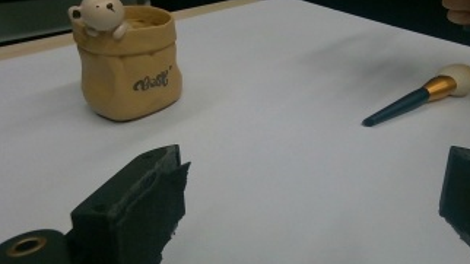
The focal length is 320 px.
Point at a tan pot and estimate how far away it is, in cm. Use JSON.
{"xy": [130, 78], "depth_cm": 25.2}
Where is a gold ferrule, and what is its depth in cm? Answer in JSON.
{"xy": [440, 86], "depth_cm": 34.9}
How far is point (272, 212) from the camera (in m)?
0.21
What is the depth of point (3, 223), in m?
0.18
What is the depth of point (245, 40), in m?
0.46
